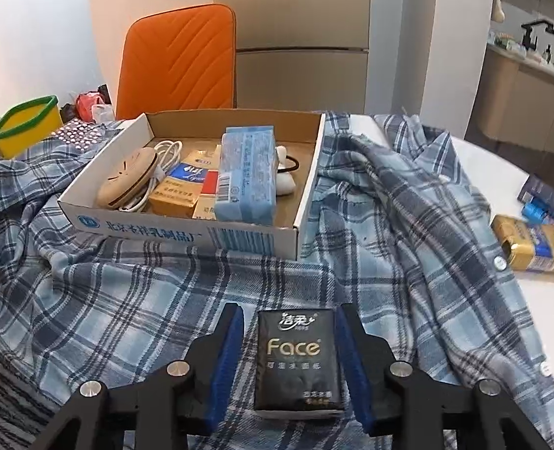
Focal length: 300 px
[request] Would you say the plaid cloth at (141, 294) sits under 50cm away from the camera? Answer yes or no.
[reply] yes
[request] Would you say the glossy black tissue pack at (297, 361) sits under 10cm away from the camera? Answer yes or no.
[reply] no
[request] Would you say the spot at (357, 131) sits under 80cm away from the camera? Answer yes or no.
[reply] yes
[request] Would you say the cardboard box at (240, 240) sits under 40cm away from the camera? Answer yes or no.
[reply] yes
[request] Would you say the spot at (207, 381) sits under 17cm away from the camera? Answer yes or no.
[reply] yes
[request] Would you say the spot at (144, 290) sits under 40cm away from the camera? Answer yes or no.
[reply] yes
